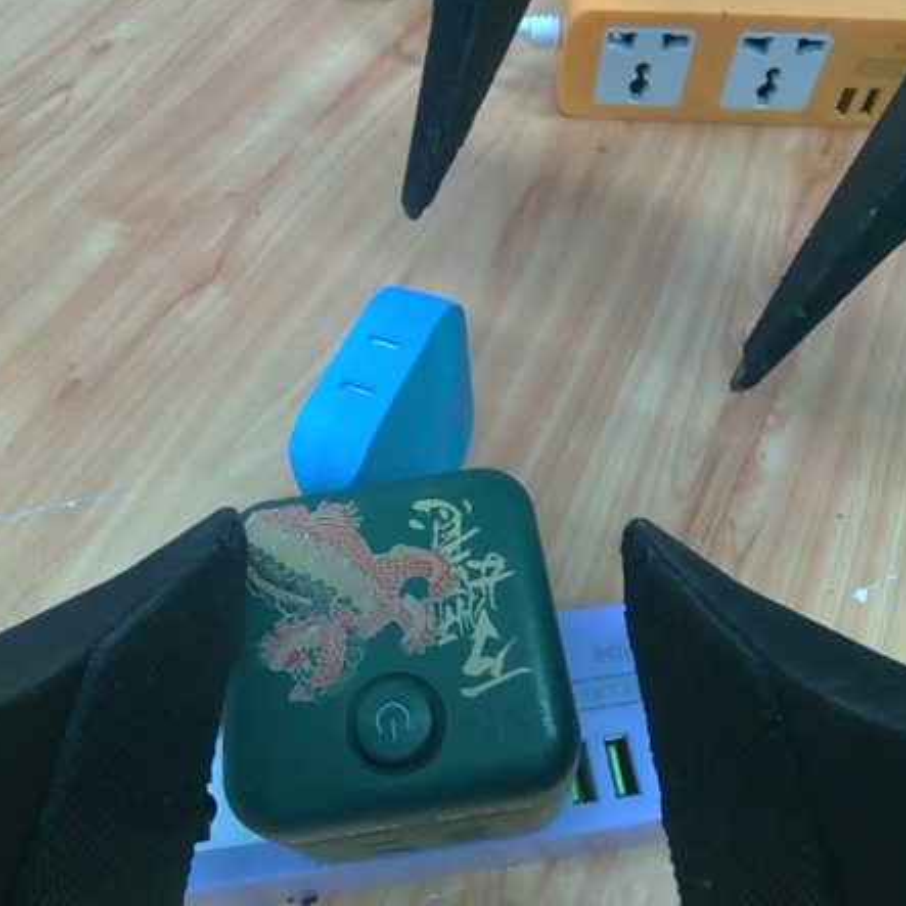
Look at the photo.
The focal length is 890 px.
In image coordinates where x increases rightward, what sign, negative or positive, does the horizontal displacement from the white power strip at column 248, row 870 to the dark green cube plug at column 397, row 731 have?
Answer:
positive
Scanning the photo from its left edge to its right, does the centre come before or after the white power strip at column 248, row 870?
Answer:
after
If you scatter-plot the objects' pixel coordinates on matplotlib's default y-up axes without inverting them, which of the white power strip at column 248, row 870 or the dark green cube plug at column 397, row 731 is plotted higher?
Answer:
the white power strip
